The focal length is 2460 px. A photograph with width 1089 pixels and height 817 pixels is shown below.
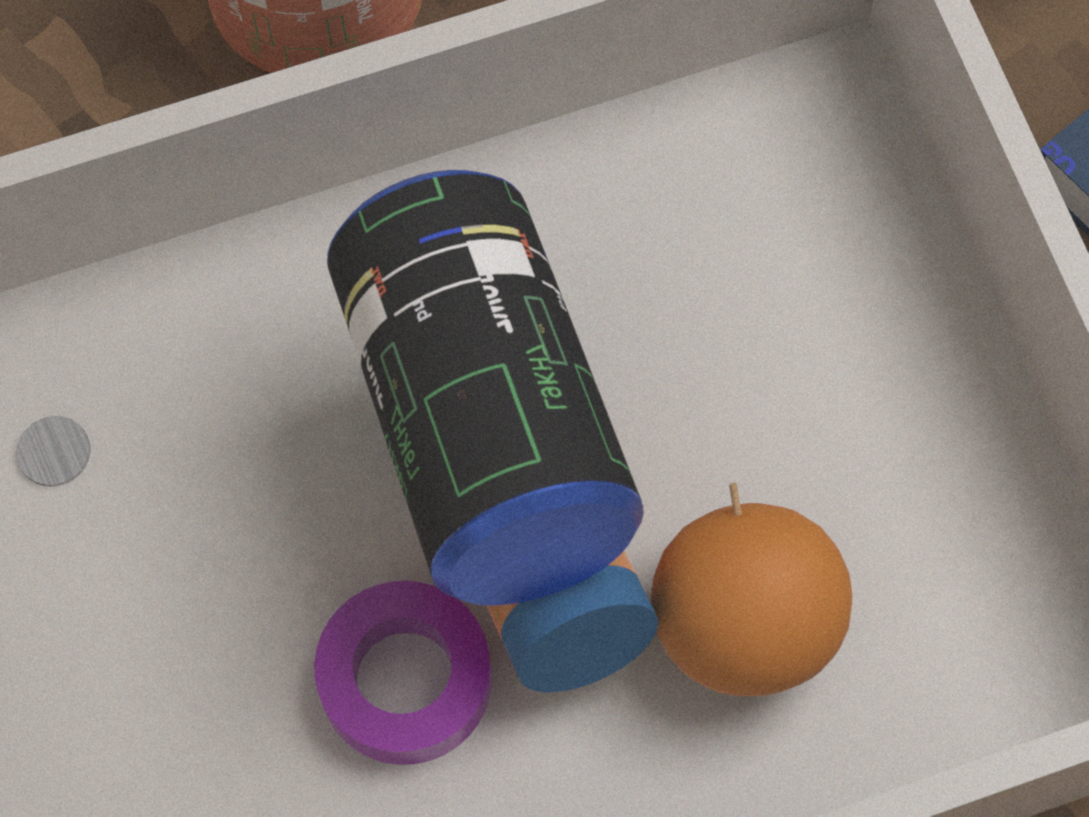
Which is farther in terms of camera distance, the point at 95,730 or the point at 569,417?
the point at 95,730

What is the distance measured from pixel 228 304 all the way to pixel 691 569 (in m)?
0.202

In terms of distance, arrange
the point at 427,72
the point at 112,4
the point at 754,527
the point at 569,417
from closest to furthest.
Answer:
the point at 569,417
the point at 754,527
the point at 427,72
the point at 112,4

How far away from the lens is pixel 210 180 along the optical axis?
841mm

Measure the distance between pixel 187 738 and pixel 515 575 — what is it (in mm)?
144

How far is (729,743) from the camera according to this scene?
80.3 centimetres

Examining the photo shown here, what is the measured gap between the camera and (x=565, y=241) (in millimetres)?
868

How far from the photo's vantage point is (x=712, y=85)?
2.919ft

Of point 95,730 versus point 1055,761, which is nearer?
point 1055,761

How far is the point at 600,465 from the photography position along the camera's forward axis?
2.335 feet

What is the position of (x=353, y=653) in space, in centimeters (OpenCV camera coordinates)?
(-6.2, 7.9, 79.6)

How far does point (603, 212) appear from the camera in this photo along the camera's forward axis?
872 mm

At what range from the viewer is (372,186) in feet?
2.876

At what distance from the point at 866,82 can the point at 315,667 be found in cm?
29.3

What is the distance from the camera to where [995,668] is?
81.2 centimetres

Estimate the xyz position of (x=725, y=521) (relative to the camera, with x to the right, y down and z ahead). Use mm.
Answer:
(57, 36, 775)

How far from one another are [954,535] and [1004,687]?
2.14 inches
